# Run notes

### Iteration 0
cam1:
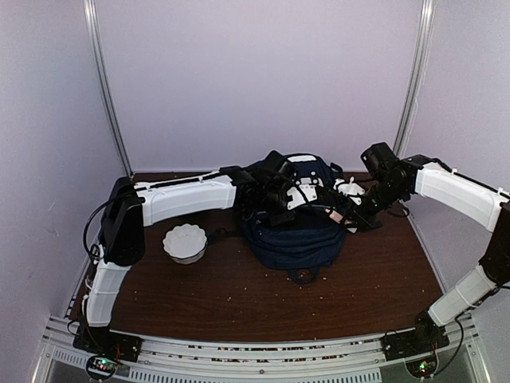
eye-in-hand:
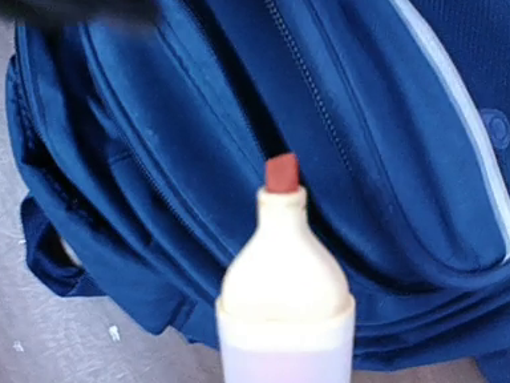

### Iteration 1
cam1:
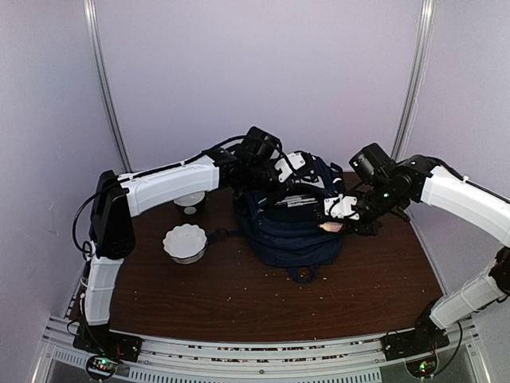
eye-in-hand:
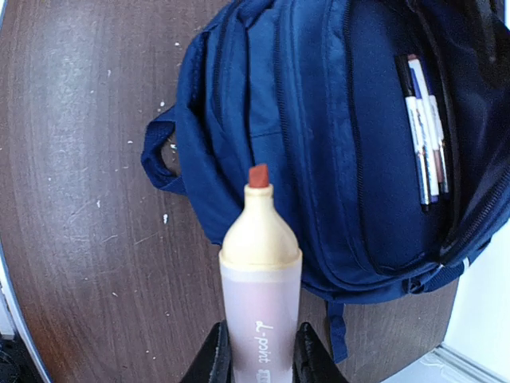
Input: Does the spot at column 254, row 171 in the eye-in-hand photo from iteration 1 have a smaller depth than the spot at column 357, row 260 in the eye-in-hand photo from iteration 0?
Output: Yes.
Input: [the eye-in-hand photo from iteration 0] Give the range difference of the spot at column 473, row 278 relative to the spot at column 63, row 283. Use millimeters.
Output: -77
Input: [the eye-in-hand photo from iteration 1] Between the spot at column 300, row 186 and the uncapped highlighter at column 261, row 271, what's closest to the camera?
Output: uncapped highlighter at column 261, row 271
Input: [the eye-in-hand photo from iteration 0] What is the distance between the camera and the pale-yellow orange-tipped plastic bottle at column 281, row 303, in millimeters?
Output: 69
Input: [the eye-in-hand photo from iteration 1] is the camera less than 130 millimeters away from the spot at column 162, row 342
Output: No.
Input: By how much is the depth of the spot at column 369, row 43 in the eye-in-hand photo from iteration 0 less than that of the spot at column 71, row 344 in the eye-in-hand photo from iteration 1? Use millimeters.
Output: 63
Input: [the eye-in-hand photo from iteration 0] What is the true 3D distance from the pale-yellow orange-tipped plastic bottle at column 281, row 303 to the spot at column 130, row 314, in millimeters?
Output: 141
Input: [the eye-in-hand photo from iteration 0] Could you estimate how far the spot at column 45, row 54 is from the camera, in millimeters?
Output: 179
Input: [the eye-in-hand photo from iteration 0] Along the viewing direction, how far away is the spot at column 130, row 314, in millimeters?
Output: 192
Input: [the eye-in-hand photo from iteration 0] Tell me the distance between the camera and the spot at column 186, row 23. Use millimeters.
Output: 156
